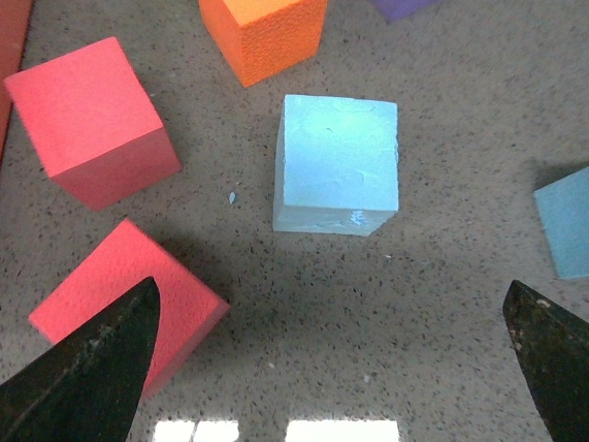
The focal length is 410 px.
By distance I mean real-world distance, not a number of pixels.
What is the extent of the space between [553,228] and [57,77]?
29.5cm

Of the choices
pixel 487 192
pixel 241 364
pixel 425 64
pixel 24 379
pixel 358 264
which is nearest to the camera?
pixel 24 379

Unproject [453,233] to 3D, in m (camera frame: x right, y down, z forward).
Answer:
(0.100, 0.008, 0.260)

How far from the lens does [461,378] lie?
0.237 meters

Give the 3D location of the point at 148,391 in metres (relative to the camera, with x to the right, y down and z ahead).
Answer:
(-0.065, 0.075, 0.180)

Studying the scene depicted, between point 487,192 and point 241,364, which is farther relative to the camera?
point 487,192

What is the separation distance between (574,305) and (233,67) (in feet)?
0.858

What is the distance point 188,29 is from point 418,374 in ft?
0.871

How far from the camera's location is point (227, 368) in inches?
8.87

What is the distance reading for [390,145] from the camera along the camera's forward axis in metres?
0.205

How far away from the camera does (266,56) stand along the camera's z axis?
0.829 feet

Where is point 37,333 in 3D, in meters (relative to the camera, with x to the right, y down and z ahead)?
(-0.139, 0.061, 0.220)

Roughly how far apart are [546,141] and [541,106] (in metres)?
0.028

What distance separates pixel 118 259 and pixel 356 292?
0.438 feet

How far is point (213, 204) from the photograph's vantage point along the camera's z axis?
248 mm

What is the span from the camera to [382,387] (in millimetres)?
231

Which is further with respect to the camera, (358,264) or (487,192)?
(487,192)

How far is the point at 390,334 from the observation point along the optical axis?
0.240 meters

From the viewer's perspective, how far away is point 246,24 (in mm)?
215

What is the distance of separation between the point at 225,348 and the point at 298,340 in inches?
1.62

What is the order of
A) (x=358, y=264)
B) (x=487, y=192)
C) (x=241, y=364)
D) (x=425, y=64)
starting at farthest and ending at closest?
(x=425, y=64)
(x=487, y=192)
(x=358, y=264)
(x=241, y=364)

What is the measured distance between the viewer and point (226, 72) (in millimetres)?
273
